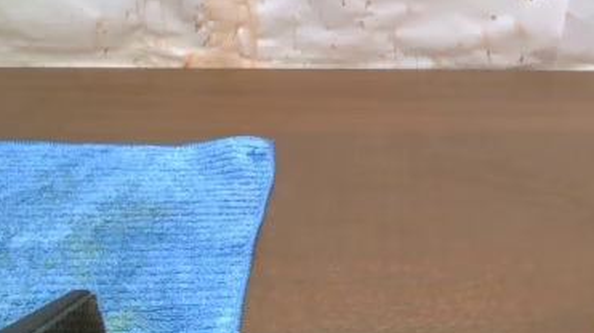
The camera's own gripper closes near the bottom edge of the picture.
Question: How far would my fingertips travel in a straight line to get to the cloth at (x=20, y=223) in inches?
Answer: 14.1 inches away.

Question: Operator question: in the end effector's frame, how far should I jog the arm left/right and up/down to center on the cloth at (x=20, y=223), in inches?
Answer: It's 9.6 inches left and 5.9 inches down.

